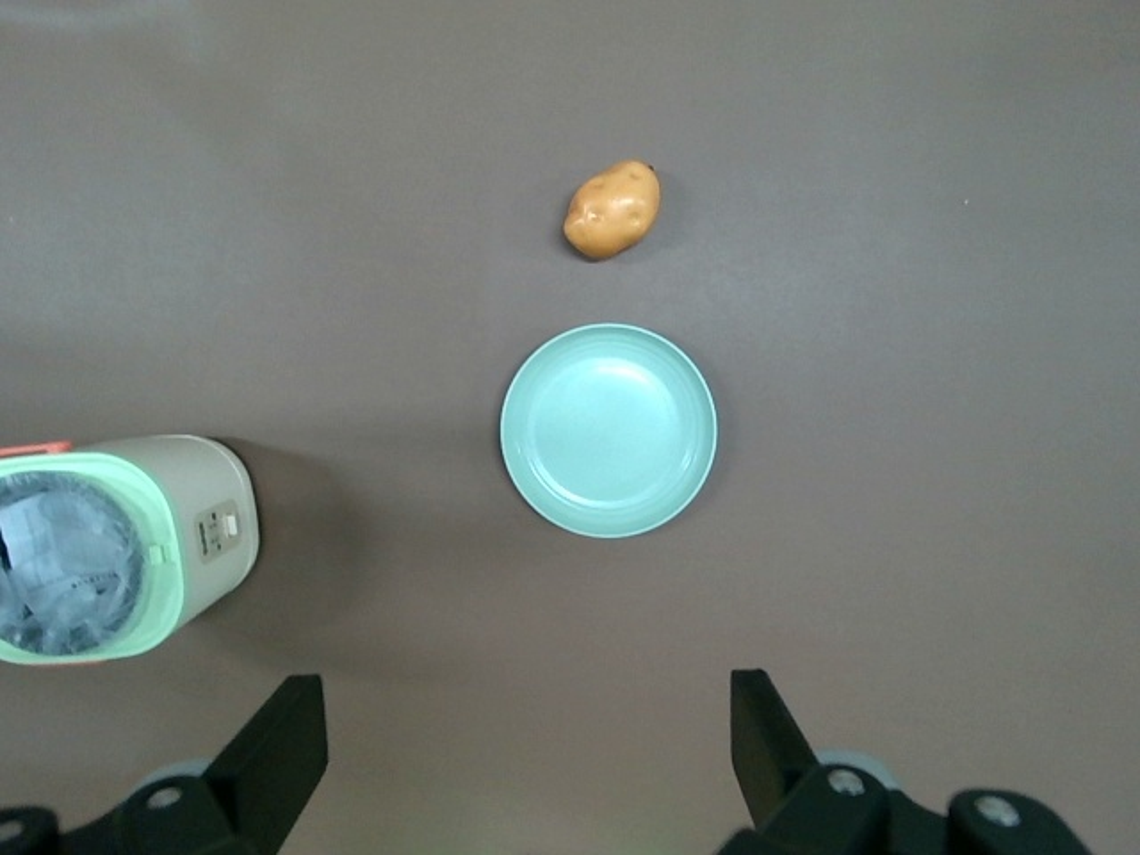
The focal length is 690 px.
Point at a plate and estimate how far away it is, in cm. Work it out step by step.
Location: (606, 431)
Opposite edges: (511, 480), (705, 382)
Span in the image = √((705 - 511)² + (480 - 382)²) = 217 px
Actual span ≈ 20.0 cm
Depth = focal length × actual span / span in the image = 690 × 20.0 / 217 = 63.6 cm
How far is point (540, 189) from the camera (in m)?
0.629
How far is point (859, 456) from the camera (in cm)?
64.9
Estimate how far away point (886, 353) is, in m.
0.636
